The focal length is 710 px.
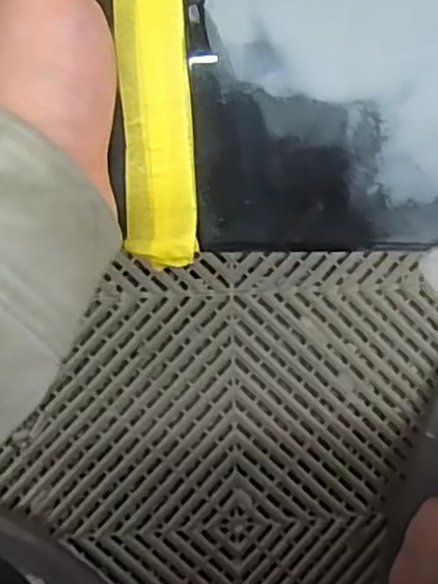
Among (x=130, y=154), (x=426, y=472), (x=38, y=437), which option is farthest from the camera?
(x=426, y=472)

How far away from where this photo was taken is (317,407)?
0.62 meters

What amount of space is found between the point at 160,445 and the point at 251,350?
0.355 ft

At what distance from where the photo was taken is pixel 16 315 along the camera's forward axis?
21.2 cm

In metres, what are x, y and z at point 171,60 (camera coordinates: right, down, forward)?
(-0.016, -0.079, 0.235)

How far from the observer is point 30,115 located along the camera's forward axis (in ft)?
0.68

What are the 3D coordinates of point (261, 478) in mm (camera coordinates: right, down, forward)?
(36, 155, 614)

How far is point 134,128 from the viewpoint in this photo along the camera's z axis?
24.3 cm

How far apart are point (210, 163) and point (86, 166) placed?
4.6 cm

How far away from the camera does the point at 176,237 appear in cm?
25.4

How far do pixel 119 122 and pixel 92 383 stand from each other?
0.38 meters

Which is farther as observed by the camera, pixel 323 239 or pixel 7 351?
pixel 323 239

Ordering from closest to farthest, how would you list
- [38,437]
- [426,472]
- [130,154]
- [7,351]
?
[7,351] < [130,154] < [38,437] < [426,472]

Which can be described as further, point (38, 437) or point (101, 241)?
point (38, 437)

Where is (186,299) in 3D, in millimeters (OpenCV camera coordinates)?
(-27, 5, 593)

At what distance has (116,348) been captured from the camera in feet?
1.93

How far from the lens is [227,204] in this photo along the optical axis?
0.816ft

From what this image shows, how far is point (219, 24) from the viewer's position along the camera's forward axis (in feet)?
0.76

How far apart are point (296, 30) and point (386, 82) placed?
35 mm

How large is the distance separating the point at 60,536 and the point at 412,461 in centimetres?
30.4

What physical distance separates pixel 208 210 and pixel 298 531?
443mm

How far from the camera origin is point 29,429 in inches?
22.75

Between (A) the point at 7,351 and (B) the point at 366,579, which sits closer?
(A) the point at 7,351
